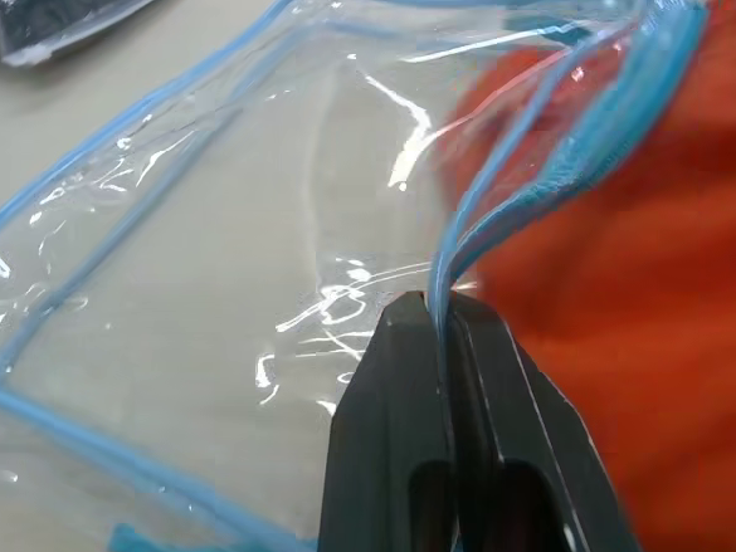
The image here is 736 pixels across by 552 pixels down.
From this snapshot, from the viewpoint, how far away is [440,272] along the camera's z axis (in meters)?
0.088

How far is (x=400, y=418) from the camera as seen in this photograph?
2.37 inches

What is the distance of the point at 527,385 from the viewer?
2.61 inches

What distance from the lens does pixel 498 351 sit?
2.79 inches

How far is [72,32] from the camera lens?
0.299 metres

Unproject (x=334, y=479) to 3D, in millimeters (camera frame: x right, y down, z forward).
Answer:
(-4, 24, 58)

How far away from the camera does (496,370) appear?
68 millimetres

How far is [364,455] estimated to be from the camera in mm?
59

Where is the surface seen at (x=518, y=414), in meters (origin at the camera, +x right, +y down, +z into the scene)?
(0.019, 0.018, 0.062)

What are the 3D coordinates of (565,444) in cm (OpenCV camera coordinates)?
(2.4, 2.1, 6.0)

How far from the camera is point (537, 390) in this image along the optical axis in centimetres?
6.6

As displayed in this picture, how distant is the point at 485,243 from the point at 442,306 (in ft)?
0.049

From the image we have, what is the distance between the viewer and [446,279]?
8.7 cm
